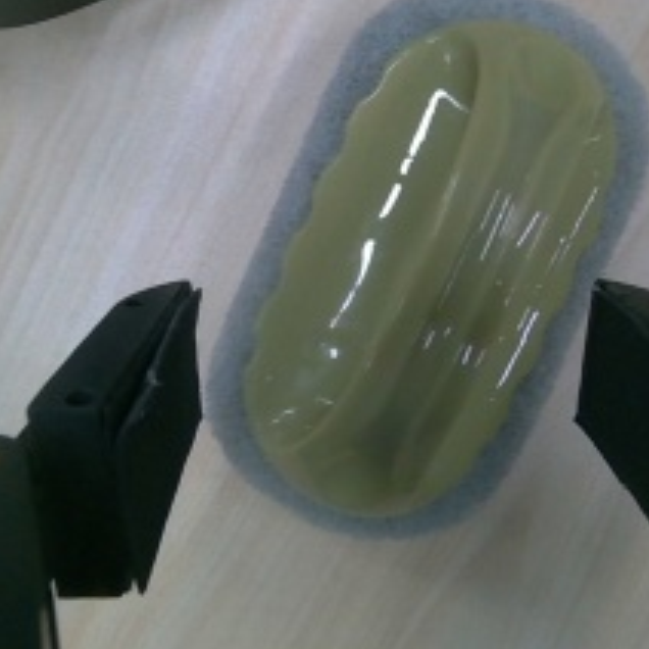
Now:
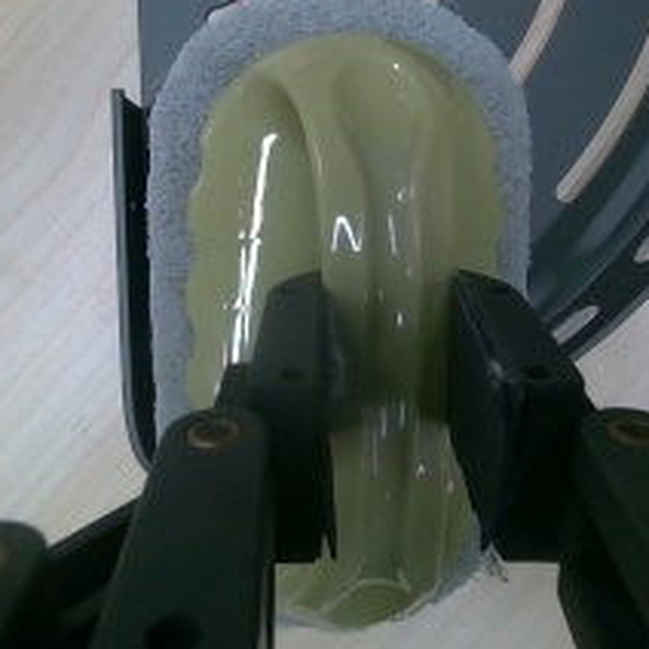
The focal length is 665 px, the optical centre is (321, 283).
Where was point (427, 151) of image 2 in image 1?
moved
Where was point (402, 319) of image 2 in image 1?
moved
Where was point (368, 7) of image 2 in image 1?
moved
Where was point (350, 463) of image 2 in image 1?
moved
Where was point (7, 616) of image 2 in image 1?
on the gripper
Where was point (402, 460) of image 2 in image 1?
moved
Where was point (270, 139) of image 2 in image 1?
moved
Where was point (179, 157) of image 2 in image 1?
moved
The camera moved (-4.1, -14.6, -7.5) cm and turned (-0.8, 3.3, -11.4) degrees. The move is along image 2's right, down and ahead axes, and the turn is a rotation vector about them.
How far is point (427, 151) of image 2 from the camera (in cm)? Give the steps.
In image 1: it moved, so can't triangulate
Depth by eye ~ 9.9 cm
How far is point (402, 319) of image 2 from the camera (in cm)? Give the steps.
In image 1: it moved, so can't triangulate
Depth by eye ~ 9.9 cm
